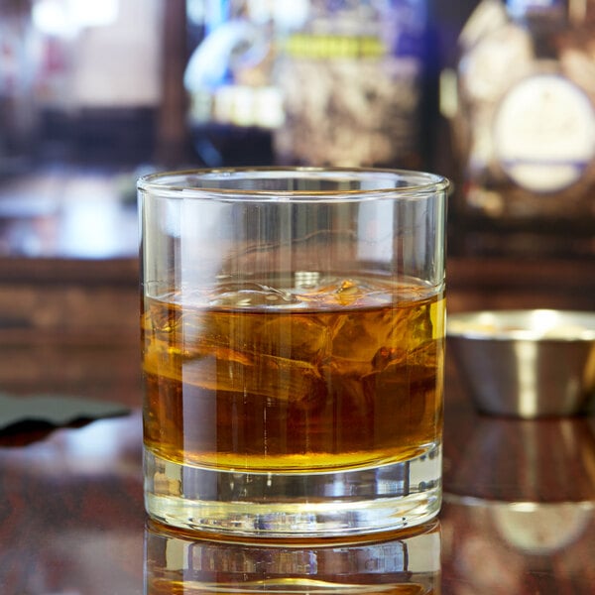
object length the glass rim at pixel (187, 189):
8.5 centimeters
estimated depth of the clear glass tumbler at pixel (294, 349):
47.1 centimeters
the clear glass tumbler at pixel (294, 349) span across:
7.7 centimeters
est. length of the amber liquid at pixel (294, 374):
7.6 centimeters
